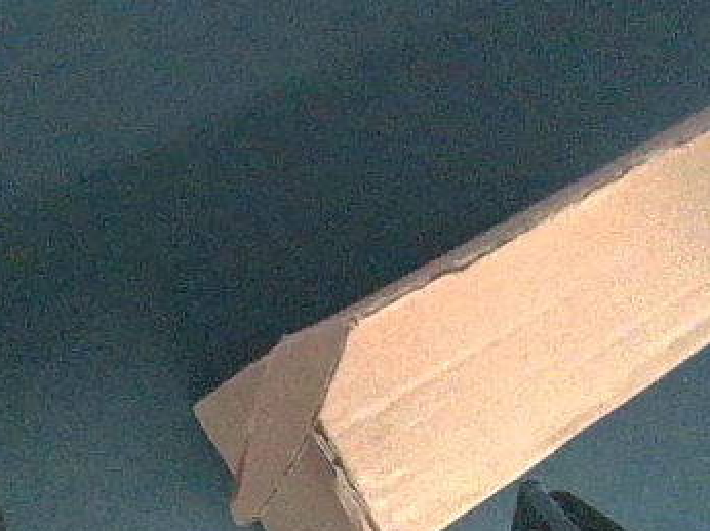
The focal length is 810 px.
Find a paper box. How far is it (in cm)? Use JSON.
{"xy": [583, 351], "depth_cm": 19.7}
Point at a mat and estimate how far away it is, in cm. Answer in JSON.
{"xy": [212, 1], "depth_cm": 31.6}
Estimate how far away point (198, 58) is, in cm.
30.6
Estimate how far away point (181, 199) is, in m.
0.29
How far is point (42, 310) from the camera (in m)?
0.26
